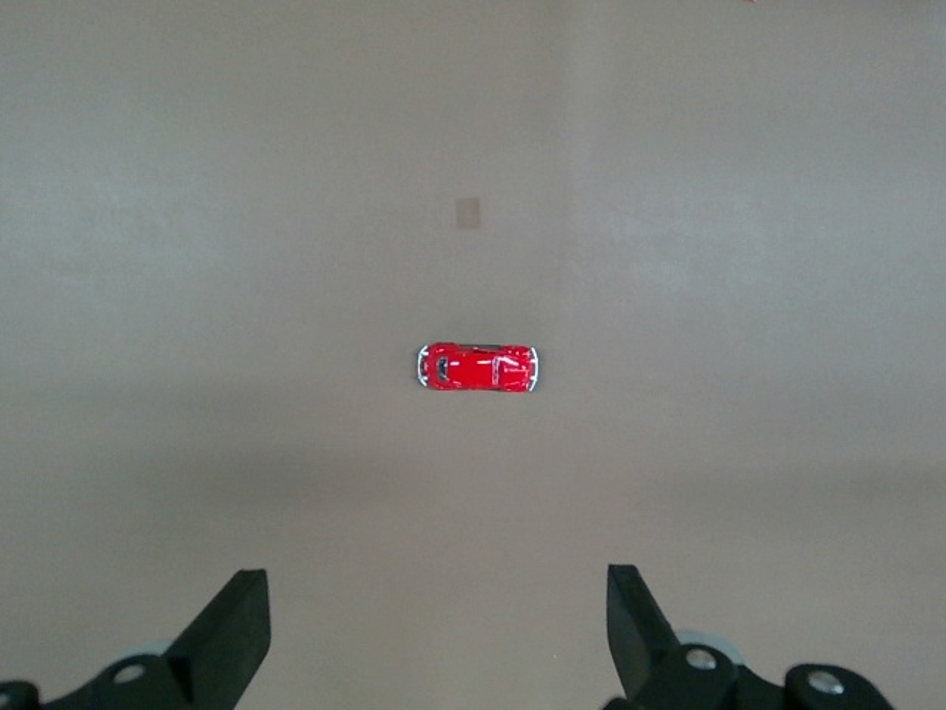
Q1. Find the left/right offset of the toy relative to the tips of the gripper. [centimetres] Use a full sentence.
A1. The lateral offset of the toy from the gripper fingertips is 0.9 cm right.

Q2. camera image wise should i go up or down to be aiming at the toy
Use a full sentence.
A2. In the wrist camera image, pointing straight at the toy requires the gripper to move up.

Q3. Please estimate how far the toy lies ahead of the gripper tips along its pointing axis. [centimetres] Use a full sentence.
A3. Along where the gripper points, the separation between its tips and the toy is 38.6 cm.

